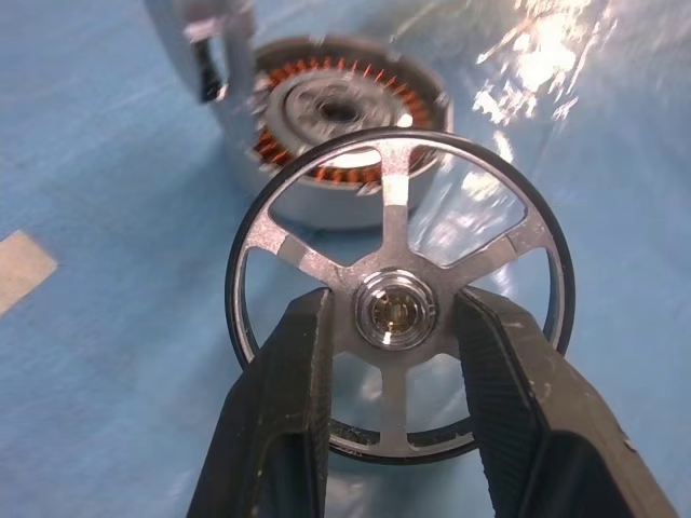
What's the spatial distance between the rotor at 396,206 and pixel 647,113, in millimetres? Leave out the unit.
231

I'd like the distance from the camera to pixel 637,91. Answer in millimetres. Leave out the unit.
256

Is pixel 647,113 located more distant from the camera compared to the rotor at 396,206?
yes

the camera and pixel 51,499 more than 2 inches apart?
yes

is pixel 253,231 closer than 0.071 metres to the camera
no

